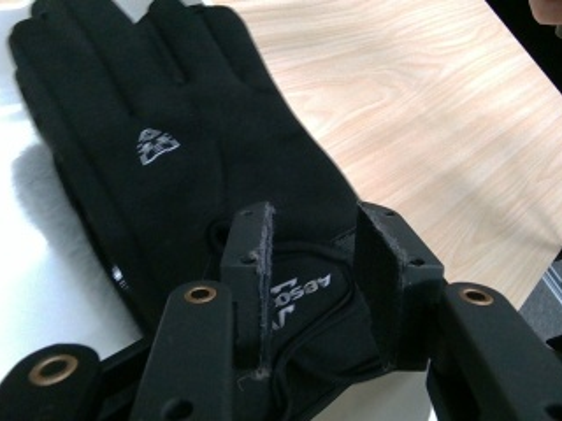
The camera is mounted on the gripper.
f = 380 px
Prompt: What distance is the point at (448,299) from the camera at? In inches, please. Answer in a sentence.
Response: The estimated depth of the point at (448,299) from the camera is 2.8in.

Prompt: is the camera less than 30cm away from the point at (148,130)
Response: yes

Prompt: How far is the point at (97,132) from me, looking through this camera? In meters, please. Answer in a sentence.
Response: The point at (97,132) appears at a camera distance of 0.147m.

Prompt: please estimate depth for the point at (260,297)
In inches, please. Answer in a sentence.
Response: In this image, the depth of the point at (260,297) is roughly 3.0in.

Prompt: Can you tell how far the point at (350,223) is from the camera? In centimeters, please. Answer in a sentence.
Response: The point at (350,223) appears at a camera distance of 14.8cm.

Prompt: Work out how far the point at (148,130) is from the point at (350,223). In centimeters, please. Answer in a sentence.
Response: The estimated distance from the point at (350,223) to the point at (148,130) is 8.7cm.

